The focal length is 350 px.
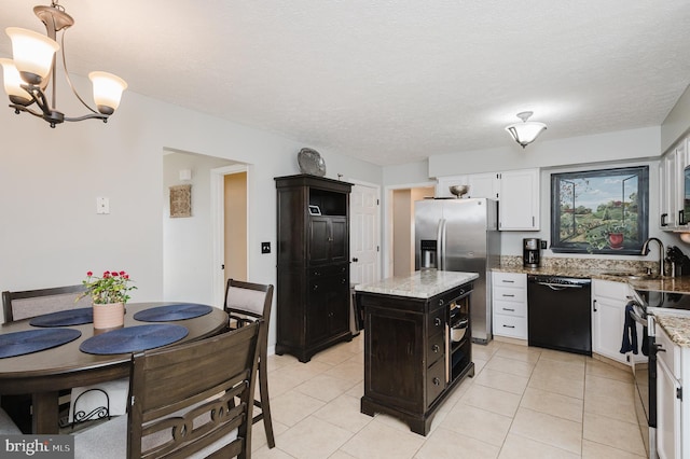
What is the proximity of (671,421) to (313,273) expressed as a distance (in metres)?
2.81

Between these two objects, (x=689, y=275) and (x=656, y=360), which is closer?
(x=656, y=360)

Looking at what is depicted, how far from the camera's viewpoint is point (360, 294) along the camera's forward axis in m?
2.51

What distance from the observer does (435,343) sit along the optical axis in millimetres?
2396

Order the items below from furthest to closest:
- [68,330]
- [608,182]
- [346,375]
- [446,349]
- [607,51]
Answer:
[608,182] > [346,375] > [446,349] > [607,51] > [68,330]

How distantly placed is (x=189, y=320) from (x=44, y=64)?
1295mm

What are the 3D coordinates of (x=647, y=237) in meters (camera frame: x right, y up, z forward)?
(3.34, -0.09, 3.82)

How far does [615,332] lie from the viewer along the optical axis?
3287 mm

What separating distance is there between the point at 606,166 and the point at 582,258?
3.63ft

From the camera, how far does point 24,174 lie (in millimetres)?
2189

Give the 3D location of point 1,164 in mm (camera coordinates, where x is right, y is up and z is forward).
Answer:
(-2090, 397, 2104)

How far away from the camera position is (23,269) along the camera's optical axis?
7.16 feet

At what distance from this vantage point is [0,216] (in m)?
2.10

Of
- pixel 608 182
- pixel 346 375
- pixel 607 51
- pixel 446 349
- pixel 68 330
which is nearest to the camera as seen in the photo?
pixel 68 330

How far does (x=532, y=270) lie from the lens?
394 centimetres

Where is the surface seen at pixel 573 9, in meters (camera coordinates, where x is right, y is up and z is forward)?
(1.11, 1.07, 1.68)

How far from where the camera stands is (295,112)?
124 inches

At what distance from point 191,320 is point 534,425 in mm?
2328

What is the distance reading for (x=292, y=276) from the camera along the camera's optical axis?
3.68 m

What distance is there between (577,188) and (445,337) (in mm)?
2955

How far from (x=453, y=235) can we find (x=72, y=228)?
370 cm

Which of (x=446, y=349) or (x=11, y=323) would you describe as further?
(x=446, y=349)

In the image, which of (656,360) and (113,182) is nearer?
(656,360)
